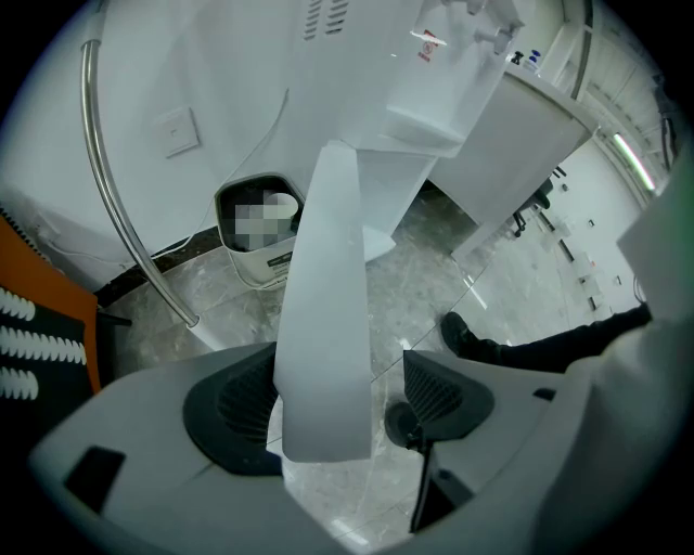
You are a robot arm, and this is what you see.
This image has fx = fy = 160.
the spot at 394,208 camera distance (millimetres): 489
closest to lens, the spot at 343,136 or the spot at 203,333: spot at 343,136
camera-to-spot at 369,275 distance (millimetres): 568
